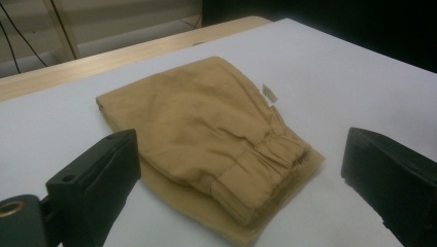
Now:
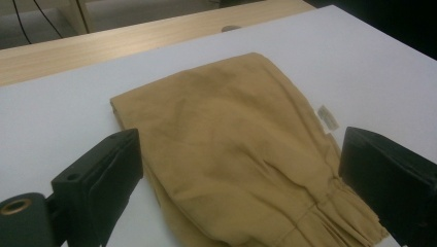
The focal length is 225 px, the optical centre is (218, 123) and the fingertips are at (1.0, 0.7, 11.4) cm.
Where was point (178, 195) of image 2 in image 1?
[148, 153]
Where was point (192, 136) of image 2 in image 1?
[161, 118]
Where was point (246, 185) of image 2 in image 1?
[202, 144]
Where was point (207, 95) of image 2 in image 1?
[175, 89]
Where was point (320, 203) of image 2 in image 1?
[255, 146]
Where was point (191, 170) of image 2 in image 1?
[160, 139]
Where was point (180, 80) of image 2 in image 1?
[152, 80]
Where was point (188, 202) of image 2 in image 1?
[155, 156]
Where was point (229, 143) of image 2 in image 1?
[189, 118]
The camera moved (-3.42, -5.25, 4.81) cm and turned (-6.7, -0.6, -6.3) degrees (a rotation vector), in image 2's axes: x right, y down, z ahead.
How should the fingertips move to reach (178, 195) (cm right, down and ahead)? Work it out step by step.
Same point in image 1: (148, 153)
Lens distortion: small
With the camera's turn undone = (148, 153) rotated by (6.7, 0.6, 6.3) degrees = (150, 119)
Disparity in y = 119 - 195 = -76 px
Pixels from centre = 119 - 123 = -4 px
Depth = (focal length × move down - pixels from centre × move ahead) / disparity = (225 × (-5.25) - (-4) × 4.81) / (-76) = (-1181.25 - (-19.24)) / (-76) = -1162.01 / (-76) = 15.3 cm
Right of the camera = (x - centre x) × depth / focal length = (178 - 218) × 15.3 / 225 = -2.7 cm
Down from the camera = (y - centre y) × depth / focal length = (195 - 123) × 15.3 / 225 = 4.9 cm
From the fingertips = (right, down, depth) - fingertips = (-2.7, 4.9, 15.3) - (1.0, 0.7, 11.4) = (-3.7, 4.2, 3.9) cm
Between the fingers? no
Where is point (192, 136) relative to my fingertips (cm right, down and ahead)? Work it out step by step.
Same point in image 1: (161, 118)
Lens distortion: small
With the camera's turn undone = (161, 118) rotated by (6.7, 0.6, 6.3) degrees = (165, 85)
Disparity in y = 85 - 136 = -51 px
Pixels from centre = 85 - 123 = -38 px
Depth = (focal length × move down - pixels from centre × move ahead) / disparity = (225 × (-5.25) - (-38) × 4.81) / (-51) = (-1181.25 - (-182.78)) / (-51) = -998.47 / (-51) = 19.6 cm
Right of the camera = (x - centre x) × depth / focal length = (192 - 218) × 19.6 / 225 = -2.3 cm
Down from the camera = (y - centre y) × depth / focal length = (136 - 123) × 19.6 / 225 = 1.1 cm
From the fingertips = (right, down, depth) - fingertips = (-2.3, 1.1, 19.6) - (1.0, 0.7, 11.4) = (-3.3, 0.4, 8.2) cm
Between the fingers? no
